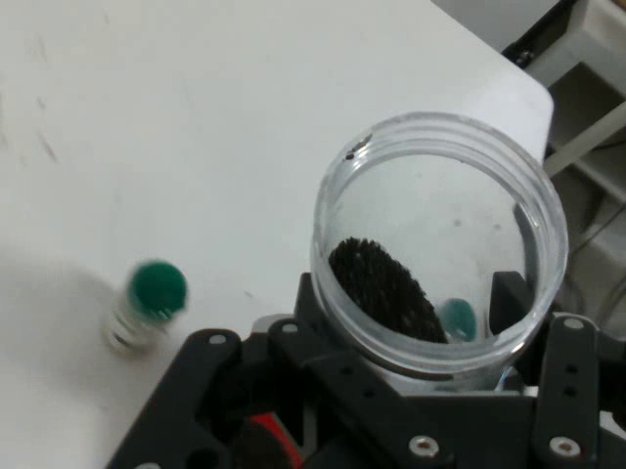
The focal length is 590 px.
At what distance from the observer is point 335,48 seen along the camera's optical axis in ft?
2.197

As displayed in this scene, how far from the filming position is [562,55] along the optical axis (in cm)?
116.1

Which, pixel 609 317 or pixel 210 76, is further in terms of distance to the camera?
pixel 609 317

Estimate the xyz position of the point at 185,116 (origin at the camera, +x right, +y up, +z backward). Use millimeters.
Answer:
(-118, 108, -546)

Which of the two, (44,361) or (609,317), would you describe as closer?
(44,361)

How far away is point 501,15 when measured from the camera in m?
0.968

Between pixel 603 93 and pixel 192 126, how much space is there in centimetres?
109.6

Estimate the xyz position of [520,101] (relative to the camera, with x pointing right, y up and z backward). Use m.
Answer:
(0.271, 0.174, -0.780)

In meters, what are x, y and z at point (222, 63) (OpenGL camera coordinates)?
(-0.091, 0.169, -0.590)

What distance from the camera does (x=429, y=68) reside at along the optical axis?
2.386 feet

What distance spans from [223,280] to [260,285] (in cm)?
3.3

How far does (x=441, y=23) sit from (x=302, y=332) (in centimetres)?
71.9

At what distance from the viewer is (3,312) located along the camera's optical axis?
0.417 meters

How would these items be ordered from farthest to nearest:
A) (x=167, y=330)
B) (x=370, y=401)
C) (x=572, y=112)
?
(x=572, y=112) → (x=167, y=330) → (x=370, y=401)

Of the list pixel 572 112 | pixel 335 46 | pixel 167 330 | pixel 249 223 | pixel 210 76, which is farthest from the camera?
pixel 572 112

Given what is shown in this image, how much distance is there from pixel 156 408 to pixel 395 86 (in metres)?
0.623

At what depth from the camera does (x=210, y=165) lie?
1.761 feet

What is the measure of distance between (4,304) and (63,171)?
0.115 m

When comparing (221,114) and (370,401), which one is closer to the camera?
(370,401)

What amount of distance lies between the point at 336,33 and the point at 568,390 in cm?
62.1

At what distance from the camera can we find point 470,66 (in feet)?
2.507

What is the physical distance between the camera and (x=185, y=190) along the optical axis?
51.5 centimetres

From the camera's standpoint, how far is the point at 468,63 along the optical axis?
76.5 cm
